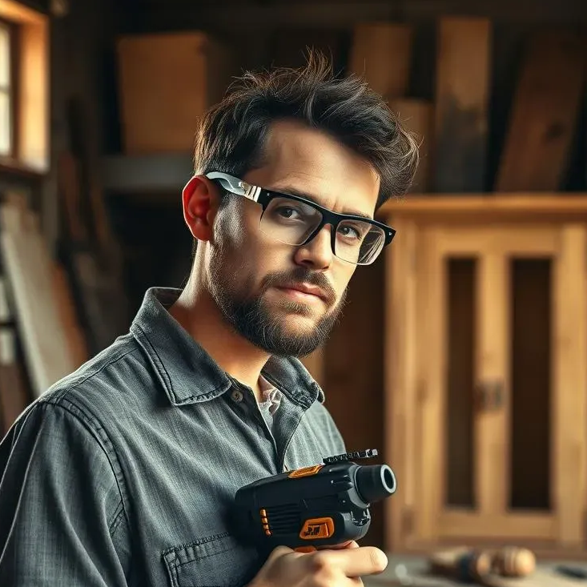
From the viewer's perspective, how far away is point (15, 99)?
5.29 meters

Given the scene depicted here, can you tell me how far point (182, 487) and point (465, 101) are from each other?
4346mm

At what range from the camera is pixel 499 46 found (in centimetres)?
590

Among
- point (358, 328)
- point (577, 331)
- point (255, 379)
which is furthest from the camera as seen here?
point (358, 328)

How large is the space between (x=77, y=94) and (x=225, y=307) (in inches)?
169

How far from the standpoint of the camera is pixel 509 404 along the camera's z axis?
16.5 ft

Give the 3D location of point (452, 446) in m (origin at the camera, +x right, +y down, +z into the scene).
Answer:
(0.75, 0.72, 5.18)

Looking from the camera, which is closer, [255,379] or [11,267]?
[255,379]

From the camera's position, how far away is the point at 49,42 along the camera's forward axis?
5.34 m

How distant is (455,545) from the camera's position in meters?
4.92

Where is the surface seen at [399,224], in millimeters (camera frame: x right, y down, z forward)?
(478, -312, 4976)

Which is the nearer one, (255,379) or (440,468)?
(255,379)

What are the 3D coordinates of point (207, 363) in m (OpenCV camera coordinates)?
(-0.12, 0.10, 1.57)

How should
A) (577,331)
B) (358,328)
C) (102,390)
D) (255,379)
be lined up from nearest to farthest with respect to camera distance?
(102,390)
(255,379)
(577,331)
(358,328)

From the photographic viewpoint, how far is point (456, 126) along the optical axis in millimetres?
5466

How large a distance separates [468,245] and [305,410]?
3309 mm

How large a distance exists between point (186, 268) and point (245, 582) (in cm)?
484

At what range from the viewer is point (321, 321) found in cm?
159

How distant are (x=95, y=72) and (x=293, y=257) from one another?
15.0 ft

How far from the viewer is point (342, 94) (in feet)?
5.25

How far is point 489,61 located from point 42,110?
7.30 feet

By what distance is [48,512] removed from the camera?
4.22 ft

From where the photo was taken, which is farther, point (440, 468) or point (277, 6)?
point (277, 6)
